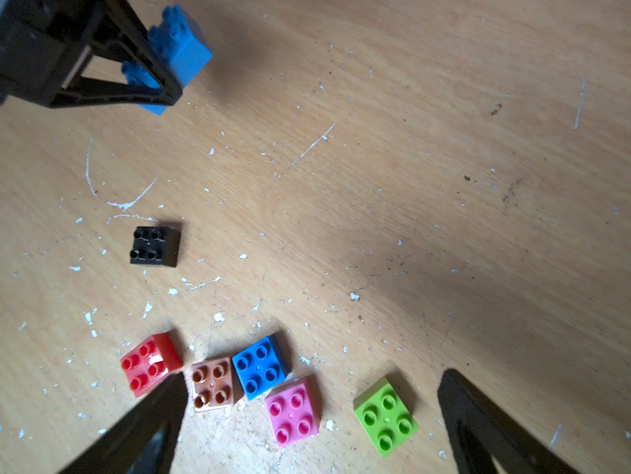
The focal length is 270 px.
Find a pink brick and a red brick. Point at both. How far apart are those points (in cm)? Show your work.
Pink brick: at (294, 410), depth ~ 18.8 cm
Red brick: at (150, 363), depth ~ 20.7 cm
Offset in the image plane ~ 11.5 cm
Depth offset = 20.7 - 18.8 = 1.9 cm
Total distance = sqrt(offset in the image plane**2 + depth offset**2) = sqrt(11.5**2 + 1.9**2) = 11.7 cm
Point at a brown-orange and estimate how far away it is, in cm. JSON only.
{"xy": [213, 383], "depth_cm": 19.8}
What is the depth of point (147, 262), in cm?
22.9
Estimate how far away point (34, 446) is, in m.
0.223
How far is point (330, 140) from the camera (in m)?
0.254
